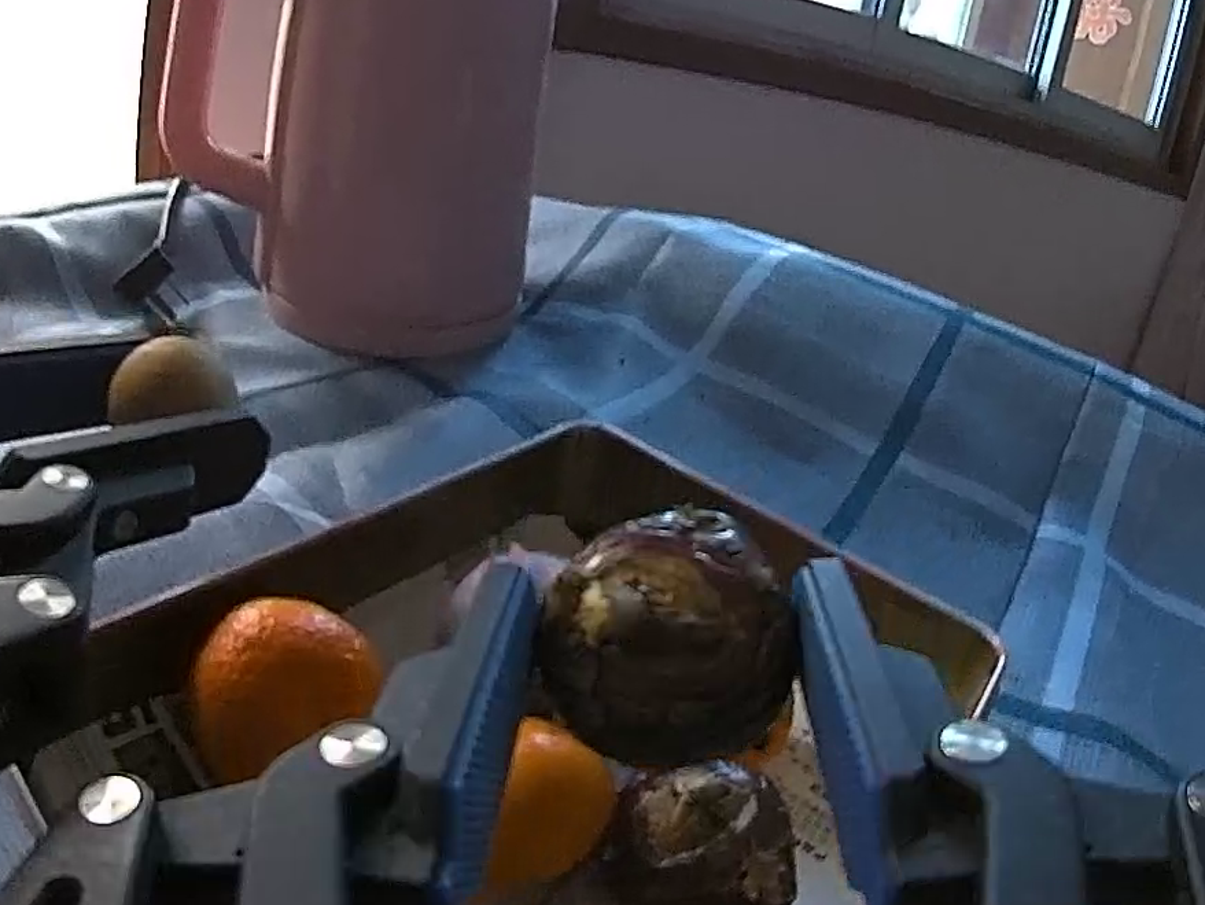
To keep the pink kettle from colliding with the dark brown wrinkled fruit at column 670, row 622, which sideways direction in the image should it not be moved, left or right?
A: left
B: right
B

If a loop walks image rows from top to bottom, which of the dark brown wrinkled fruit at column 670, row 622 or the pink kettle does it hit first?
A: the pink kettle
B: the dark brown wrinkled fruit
A

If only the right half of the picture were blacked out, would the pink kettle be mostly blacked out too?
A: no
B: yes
A

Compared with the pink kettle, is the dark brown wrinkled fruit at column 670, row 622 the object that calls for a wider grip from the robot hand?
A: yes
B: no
B

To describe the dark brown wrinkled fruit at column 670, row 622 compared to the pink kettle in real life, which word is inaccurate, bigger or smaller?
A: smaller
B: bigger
B

